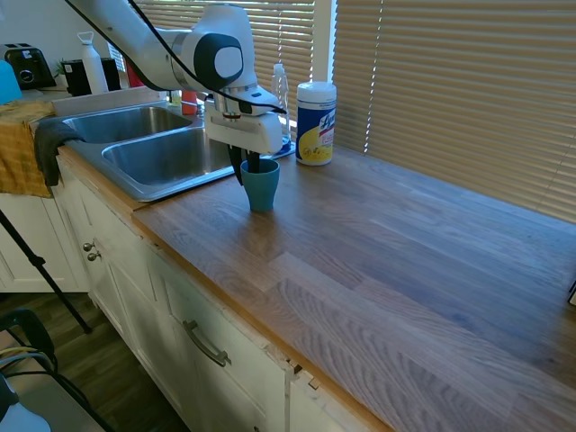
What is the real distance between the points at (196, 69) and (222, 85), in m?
0.051
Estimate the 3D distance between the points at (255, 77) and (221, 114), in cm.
10.6
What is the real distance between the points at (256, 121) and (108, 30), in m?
0.261
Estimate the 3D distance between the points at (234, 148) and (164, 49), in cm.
24.0
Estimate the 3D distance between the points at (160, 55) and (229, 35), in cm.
11.2
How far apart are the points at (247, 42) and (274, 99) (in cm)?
10.5
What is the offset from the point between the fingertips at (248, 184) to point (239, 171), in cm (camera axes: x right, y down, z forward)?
-1.9, -2.7, -1.0
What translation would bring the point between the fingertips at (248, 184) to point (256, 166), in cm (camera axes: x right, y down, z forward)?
2.0, -3.2, -4.6
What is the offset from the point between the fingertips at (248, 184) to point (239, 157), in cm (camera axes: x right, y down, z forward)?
-1.7, -5.6, -2.3
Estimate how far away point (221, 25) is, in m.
0.569
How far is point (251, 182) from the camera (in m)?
0.761
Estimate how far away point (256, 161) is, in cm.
73.6
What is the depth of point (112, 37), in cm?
52.9
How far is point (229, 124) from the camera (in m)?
0.720
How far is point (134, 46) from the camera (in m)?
0.560
